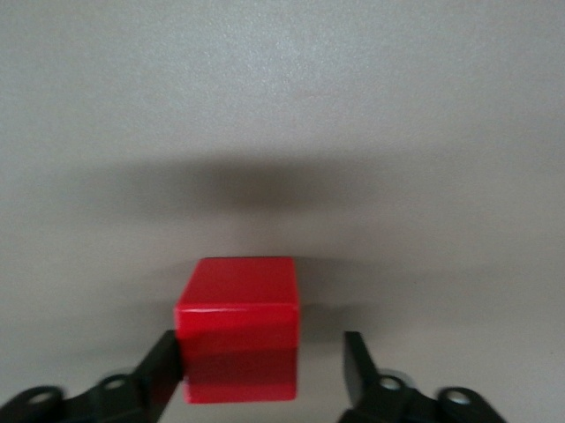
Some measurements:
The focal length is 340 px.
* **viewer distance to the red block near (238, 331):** 13.6 cm
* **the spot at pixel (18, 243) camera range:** 16.6 cm
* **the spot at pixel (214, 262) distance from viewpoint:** 16.8 cm
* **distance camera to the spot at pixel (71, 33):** 14.1 cm
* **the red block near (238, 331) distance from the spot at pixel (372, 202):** 8.8 cm
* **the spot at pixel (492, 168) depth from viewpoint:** 16.7 cm
